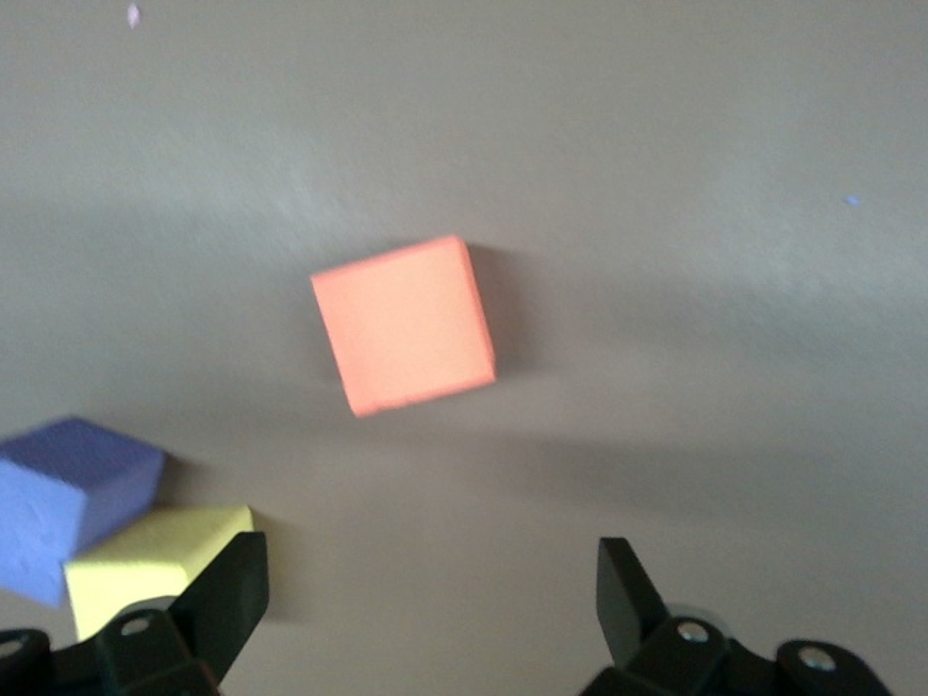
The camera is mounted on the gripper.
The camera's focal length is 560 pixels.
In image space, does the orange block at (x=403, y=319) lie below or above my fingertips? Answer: above
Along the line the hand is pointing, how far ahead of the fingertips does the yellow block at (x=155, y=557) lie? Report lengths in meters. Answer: 0.091 meters
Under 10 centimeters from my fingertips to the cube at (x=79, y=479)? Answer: no
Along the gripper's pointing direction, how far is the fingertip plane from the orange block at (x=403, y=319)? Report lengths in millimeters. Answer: 71 millimeters
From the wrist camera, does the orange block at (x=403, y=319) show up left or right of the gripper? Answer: left
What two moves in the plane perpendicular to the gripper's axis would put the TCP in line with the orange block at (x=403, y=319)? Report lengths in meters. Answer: 0.016 meters left / 0.070 meters up
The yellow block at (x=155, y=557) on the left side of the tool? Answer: yes
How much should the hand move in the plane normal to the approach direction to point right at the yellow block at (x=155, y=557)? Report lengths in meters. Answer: 0.135 meters left / 0.040 meters down
